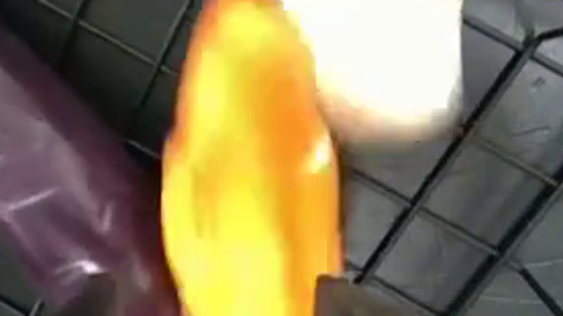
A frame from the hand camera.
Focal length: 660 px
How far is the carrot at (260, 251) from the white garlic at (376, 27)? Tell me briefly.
~5.4 centimetres

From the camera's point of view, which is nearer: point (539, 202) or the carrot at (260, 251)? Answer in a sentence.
The nearer one is the carrot at (260, 251).

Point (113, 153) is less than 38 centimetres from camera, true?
yes

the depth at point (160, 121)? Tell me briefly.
About 19.5 centimetres from the camera.

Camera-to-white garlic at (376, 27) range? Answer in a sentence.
Its depth is about 14.5 centimetres.

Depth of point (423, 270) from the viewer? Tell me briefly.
About 20.0 centimetres.

